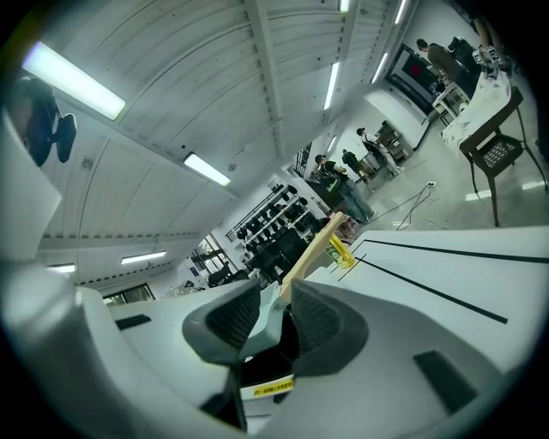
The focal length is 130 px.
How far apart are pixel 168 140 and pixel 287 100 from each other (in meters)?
2.290

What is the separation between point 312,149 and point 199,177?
3.978 metres

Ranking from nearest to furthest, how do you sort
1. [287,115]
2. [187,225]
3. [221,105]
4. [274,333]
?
[274,333] < [221,105] < [287,115] < [187,225]

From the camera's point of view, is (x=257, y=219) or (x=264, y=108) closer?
(x=264, y=108)

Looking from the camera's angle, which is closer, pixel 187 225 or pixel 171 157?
pixel 171 157

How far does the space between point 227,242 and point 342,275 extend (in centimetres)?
441.4

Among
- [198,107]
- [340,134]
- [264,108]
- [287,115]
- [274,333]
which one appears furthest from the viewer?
[340,134]

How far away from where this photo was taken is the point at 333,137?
389.1cm

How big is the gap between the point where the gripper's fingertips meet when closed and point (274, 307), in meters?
0.112

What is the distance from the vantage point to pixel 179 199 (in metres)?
2.292

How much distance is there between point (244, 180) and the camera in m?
3.590

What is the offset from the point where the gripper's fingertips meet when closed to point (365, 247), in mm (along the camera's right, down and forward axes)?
(298, 42, 250)

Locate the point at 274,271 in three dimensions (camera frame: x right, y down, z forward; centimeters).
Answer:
(0.0, 88.8, 203.6)

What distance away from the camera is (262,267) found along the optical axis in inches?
81.46

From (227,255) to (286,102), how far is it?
182.52 inches

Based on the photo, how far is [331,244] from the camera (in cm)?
36.0

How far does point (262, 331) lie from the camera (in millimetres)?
131

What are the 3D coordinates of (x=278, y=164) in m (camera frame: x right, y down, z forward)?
(0.130, -1.604, 3.730)

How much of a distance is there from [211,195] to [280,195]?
1721 mm

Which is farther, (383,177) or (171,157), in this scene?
(383,177)

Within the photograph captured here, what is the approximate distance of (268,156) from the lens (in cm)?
342.7

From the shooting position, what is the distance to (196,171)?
1889 mm

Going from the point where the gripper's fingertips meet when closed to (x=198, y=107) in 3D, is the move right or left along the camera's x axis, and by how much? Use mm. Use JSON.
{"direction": "left", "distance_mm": 973}

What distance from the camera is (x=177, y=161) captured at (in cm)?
155.2

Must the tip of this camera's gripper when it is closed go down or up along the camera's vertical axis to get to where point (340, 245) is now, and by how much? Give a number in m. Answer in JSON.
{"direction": "down", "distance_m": 0.031}

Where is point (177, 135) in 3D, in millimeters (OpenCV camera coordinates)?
(-1301, -1119, 1340)

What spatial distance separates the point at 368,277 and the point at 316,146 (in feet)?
16.439
